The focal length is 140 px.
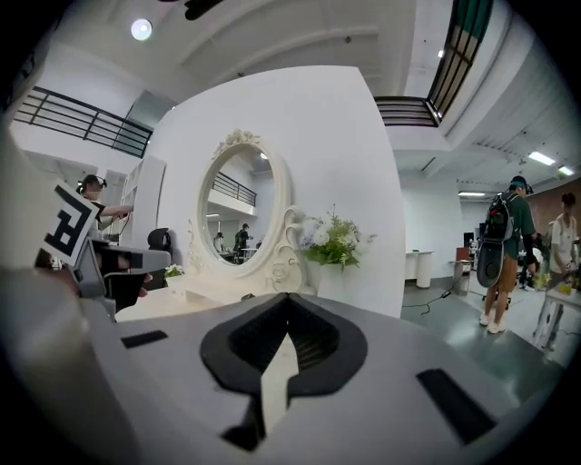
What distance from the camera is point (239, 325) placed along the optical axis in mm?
60

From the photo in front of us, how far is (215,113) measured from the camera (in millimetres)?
726

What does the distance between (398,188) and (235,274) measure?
0.713 m

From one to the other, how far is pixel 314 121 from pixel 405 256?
646mm

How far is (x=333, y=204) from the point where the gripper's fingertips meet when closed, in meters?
0.423

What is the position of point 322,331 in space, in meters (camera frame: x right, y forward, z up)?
(0.018, 0.067, -0.060)

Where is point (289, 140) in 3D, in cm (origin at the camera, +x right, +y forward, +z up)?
(-0.7, 53.8, 37.7)

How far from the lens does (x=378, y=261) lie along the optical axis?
1.345 feet

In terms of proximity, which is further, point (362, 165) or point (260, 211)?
point (260, 211)

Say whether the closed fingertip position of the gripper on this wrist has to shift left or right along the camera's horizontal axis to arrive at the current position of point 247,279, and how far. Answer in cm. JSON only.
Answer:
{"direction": "left", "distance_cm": 17.1}

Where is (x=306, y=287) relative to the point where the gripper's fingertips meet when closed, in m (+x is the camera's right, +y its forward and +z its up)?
(0.063, 0.359, -0.165)

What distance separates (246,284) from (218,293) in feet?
0.397

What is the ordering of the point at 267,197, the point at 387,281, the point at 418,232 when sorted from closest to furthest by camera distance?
the point at 387,281 < the point at 267,197 < the point at 418,232

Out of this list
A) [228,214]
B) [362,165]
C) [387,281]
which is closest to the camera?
[387,281]

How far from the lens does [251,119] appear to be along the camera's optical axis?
1.979 feet

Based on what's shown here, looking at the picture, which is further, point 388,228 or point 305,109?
point 305,109

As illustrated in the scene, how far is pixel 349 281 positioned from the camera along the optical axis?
17.03 inches

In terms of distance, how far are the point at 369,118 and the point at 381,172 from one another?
26.2cm

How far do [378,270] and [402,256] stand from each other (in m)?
0.098

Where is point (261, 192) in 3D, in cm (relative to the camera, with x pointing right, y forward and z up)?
(-12.9, 59.3, 15.6)

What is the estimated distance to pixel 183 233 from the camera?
807 mm

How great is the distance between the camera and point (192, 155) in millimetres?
758

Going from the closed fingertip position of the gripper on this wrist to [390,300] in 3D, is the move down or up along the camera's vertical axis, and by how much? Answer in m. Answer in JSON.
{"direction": "down", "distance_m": 0.199}

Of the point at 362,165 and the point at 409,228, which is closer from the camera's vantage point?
the point at 362,165

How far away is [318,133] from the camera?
503 millimetres

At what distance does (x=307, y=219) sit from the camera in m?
0.483

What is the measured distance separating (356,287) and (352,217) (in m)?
0.244
